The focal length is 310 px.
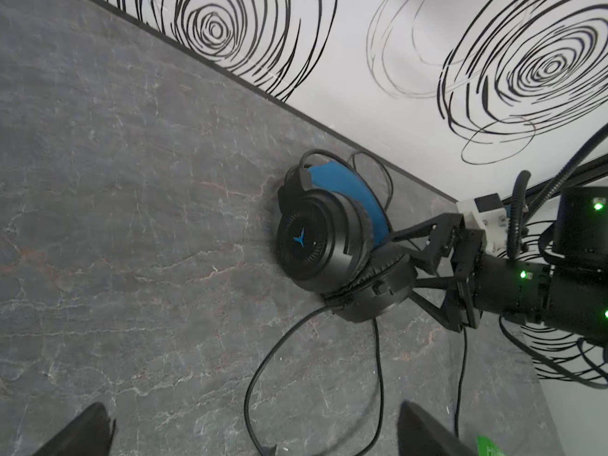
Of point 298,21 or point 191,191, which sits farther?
point 298,21

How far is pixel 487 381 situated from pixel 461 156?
0.395 metres

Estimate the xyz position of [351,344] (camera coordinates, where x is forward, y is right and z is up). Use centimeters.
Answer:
(37.5, 5.4, -13.1)

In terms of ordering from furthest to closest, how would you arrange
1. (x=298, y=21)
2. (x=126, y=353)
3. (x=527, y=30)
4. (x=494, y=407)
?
1. (x=494, y=407)
2. (x=527, y=30)
3. (x=298, y=21)
4. (x=126, y=353)

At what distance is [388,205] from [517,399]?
381 millimetres

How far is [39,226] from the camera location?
0.680ft

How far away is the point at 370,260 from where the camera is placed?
33.4 cm

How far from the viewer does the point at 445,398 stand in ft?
1.481

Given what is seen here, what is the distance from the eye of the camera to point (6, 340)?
17.1 cm

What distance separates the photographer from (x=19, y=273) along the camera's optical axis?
0.617 feet

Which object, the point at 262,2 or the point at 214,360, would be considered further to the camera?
the point at 262,2

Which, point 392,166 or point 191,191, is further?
point 392,166

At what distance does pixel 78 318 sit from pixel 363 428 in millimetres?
300

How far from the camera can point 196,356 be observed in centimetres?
25.0

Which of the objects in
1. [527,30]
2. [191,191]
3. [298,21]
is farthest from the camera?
[527,30]

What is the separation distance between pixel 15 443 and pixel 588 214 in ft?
1.499

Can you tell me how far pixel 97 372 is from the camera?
198mm

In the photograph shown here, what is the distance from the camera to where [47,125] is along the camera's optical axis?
23.9 centimetres

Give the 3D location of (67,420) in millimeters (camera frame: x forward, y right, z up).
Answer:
(177, -157, -120)

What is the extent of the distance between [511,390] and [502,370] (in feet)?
0.103

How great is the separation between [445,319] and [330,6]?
0.403 meters

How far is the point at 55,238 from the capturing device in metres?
0.211

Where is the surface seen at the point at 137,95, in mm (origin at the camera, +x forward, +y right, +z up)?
(312, -180, 134)
